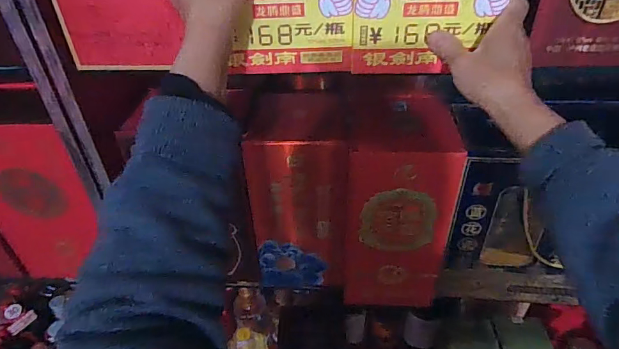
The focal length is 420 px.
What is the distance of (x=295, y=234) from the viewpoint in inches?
24.03

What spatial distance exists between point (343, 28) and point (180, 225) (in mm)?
242

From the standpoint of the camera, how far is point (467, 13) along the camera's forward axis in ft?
1.252

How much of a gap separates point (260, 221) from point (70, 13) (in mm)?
340

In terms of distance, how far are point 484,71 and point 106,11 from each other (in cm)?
35.9

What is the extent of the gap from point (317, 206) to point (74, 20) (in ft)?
1.153

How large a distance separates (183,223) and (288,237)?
13.19 inches

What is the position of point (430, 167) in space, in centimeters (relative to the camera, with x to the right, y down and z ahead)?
(13.8, -0.8, 47.6)

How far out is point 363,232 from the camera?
0.538m

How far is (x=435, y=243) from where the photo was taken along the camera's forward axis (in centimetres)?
54.5

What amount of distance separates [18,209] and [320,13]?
526mm

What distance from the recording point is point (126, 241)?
27.0 cm

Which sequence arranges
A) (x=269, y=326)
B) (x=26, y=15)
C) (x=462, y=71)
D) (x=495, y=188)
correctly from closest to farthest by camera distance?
1. (x=462, y=71)
2. (x=26, y=15)
3. (x=495, y=188)
4. (x=269, y=326)

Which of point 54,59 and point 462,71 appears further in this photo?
point 54,59

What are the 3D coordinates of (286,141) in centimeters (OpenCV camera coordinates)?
(-2.7, -3.9, 48.5)

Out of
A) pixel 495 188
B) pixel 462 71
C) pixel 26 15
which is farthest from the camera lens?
pixel 495 188

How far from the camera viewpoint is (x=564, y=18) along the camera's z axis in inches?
15.44

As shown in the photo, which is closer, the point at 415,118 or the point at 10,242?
the point at 415,118

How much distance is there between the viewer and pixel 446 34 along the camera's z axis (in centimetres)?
38.5

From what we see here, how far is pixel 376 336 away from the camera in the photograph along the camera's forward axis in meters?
0.921

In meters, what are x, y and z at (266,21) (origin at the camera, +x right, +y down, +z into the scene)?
(-0.041, -0.146, 0.396)

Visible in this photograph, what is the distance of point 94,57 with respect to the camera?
0.436 metres

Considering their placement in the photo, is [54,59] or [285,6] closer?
[285,6]
